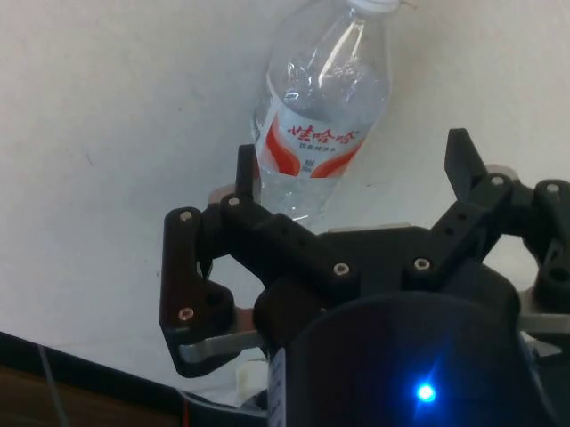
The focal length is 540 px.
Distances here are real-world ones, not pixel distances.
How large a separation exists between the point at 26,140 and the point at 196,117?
113mm

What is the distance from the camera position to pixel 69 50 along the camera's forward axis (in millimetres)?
301

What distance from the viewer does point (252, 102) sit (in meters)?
0.342

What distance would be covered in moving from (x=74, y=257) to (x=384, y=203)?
275 mm

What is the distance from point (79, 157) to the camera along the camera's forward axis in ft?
1.228

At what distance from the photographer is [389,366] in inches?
4.19

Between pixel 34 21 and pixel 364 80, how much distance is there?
6.85 inches

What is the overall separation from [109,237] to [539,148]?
0.347 metres

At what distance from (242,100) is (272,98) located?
0.063 metres

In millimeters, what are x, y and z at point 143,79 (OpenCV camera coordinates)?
(-84, -85, 321)

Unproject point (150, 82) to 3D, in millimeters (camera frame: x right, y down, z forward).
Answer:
(-81, -84, 323)

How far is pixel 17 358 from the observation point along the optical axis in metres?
0.787

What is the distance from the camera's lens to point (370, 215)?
0.460 metres

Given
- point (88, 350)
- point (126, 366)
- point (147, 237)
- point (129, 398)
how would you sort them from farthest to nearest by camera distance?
point (129, 398) → point (126, 366) → point (88, 350) → point (147, 237)

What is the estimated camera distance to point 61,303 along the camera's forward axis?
55.7 centimetres

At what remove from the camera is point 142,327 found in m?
0.623

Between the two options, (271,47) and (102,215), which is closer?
(271,47)

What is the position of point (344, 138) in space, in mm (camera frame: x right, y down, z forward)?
(31, -45, 286)

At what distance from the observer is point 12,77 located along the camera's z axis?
314mm

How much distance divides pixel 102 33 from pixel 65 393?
0.782m

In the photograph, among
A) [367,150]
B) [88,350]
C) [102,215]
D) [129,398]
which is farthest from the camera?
[129,398]

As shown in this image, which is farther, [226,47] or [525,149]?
[525,149]
